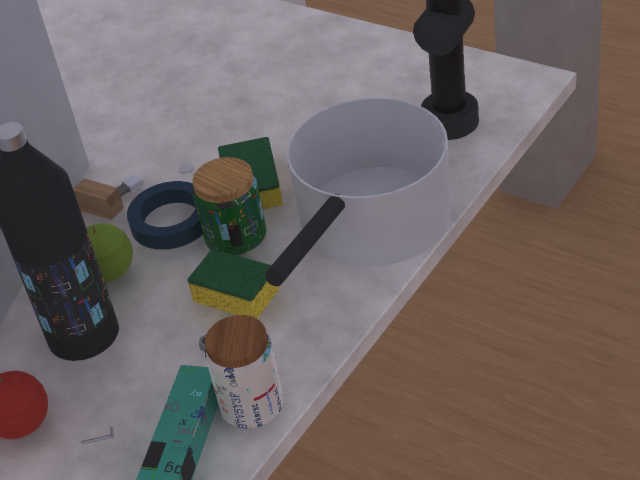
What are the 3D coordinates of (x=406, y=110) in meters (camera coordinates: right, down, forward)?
(0.111, -0.167, 1.552)

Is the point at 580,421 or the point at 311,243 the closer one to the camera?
the point at 311,243

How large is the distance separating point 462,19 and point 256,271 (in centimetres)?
42.7

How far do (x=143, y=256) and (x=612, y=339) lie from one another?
135.6cm

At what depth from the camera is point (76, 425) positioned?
53.59 inches

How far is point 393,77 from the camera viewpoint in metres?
1.79

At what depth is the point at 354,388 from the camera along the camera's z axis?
8.466 feet

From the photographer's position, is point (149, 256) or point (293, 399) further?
point (149, 256)

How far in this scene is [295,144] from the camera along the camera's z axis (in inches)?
60.14

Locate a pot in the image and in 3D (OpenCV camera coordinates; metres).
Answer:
(367, 166), at (0.064, -0.099, 1.630)

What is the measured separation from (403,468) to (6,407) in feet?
4.07

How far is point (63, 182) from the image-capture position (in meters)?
1.30

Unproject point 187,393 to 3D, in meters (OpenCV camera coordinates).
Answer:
(-0.145, 0.169, 1.323)

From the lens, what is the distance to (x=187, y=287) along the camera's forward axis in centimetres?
150.7

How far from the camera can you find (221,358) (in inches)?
49.35

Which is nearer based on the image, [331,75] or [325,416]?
[331,75]

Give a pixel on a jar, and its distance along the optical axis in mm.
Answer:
(229, 205), 1480 mm

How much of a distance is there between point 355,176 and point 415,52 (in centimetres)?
30.4

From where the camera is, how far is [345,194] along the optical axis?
5.238 feet
